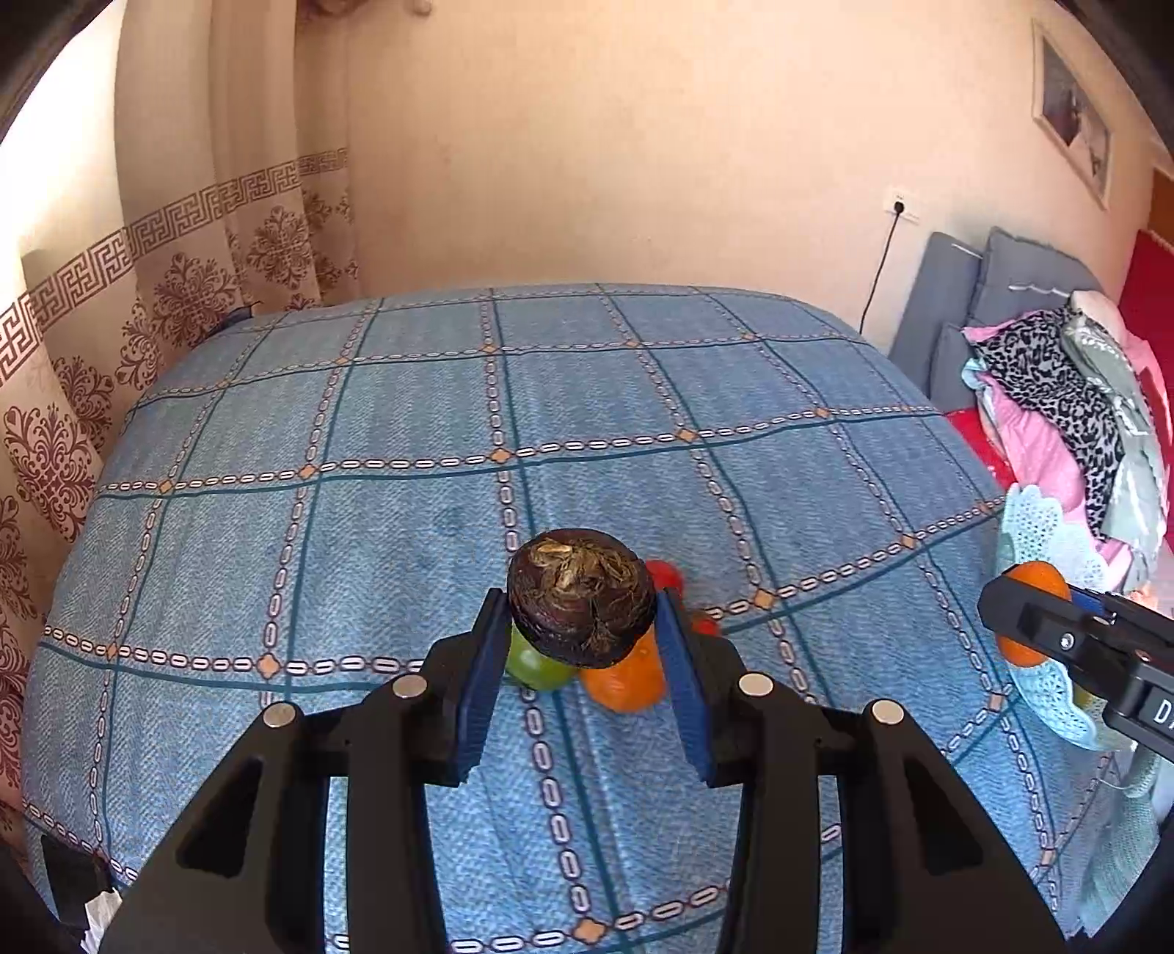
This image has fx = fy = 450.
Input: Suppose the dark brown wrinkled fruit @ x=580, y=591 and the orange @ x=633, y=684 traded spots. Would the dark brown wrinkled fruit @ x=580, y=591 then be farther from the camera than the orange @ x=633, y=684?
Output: Yes.
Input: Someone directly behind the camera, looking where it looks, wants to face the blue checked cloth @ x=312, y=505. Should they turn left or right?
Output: Left.
